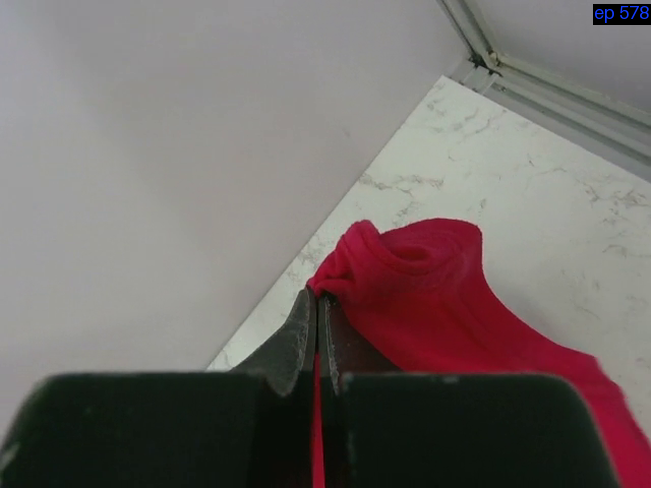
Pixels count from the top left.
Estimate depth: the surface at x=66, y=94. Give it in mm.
About 393 mm from the camera.
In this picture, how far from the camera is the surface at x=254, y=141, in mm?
Looks like 526 mm.
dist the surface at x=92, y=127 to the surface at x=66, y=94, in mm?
My estimate is 40 mm.
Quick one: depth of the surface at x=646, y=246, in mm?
Its depth is about 381 mm.
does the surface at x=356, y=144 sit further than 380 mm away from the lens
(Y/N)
Y.
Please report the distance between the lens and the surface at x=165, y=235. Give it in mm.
Looks like 551 mm.
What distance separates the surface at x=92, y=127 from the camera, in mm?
Depth: 423 mm.
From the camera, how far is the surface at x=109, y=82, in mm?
Depth: 405 mm.
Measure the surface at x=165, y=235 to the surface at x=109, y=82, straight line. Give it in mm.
roughly 212 mm
